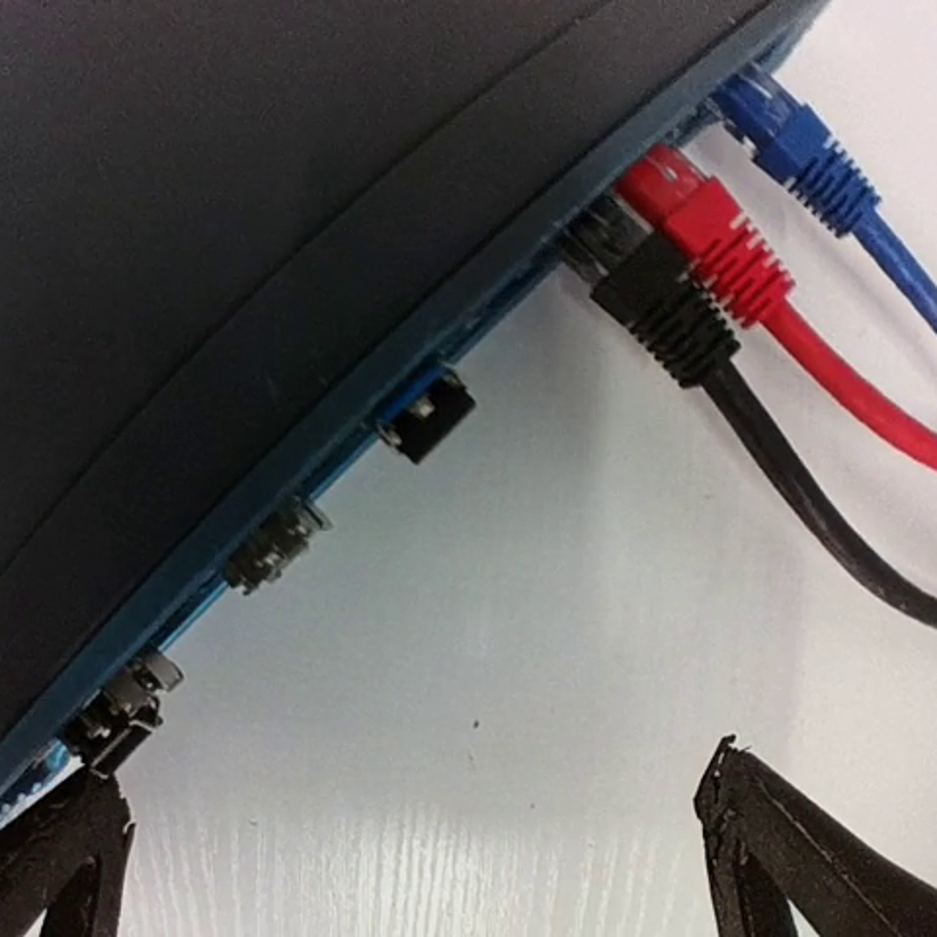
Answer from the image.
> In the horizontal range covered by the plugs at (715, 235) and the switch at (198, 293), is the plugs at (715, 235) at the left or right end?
Right.
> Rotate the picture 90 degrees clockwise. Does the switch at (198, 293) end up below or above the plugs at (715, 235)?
Above.
